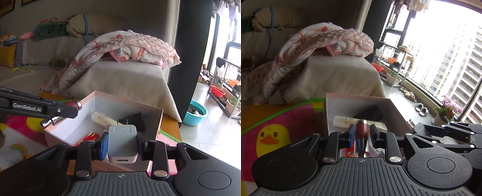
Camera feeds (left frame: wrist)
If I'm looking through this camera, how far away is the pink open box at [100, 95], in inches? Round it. roughly 14 inches
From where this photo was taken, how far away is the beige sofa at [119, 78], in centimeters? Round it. roughly 41 centimeters
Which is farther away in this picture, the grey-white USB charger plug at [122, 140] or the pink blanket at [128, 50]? the pink blanket
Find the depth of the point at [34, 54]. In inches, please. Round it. roughly 42 inches
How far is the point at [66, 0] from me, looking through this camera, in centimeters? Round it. roughly 99 centimeters
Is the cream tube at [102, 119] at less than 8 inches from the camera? no
